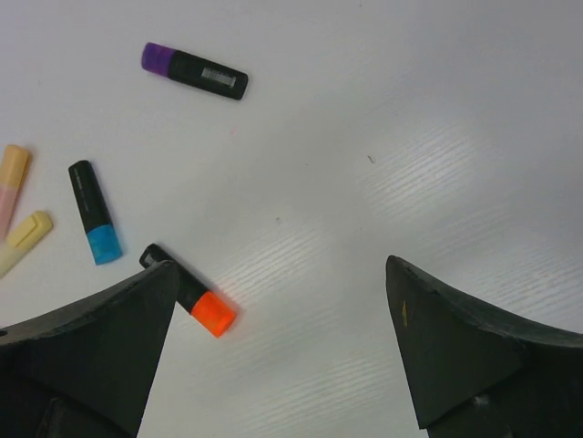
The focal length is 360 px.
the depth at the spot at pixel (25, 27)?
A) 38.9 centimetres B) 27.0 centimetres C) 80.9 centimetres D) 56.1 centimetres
A)
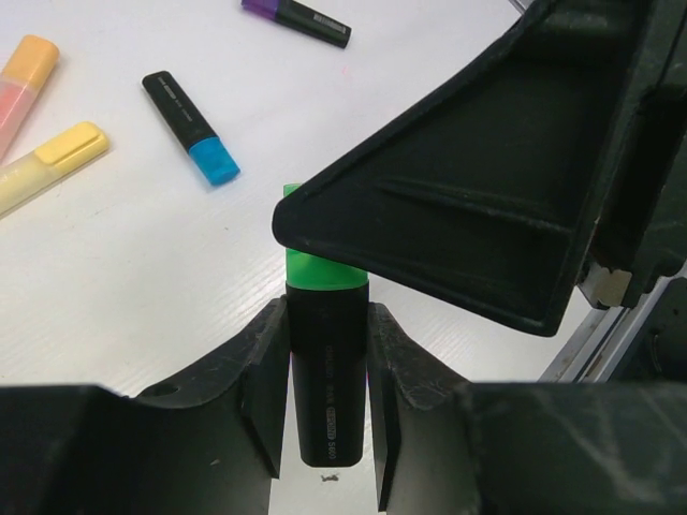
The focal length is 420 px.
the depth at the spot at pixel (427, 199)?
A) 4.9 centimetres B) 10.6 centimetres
B)
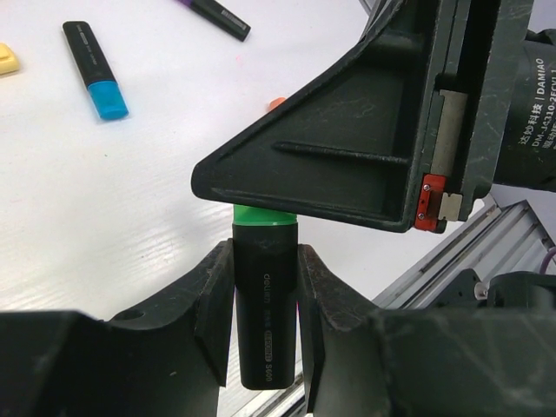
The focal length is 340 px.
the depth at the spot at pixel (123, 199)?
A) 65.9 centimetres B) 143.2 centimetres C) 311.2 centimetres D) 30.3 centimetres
D)
